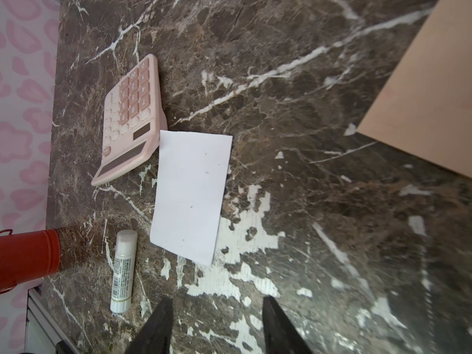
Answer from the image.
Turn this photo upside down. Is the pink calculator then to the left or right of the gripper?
Right
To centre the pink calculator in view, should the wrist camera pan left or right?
Left
